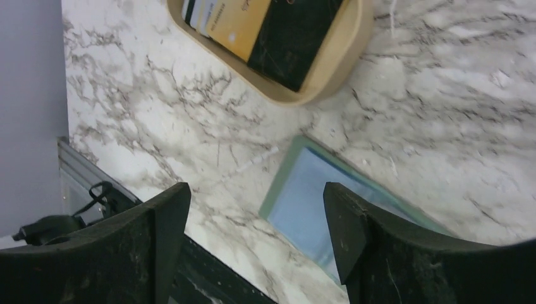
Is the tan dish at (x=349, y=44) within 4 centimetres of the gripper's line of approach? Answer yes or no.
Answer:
no
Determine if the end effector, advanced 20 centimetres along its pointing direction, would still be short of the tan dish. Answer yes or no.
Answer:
no
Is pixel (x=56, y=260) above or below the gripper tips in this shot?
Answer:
below
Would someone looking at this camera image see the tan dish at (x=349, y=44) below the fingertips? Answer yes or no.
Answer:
no
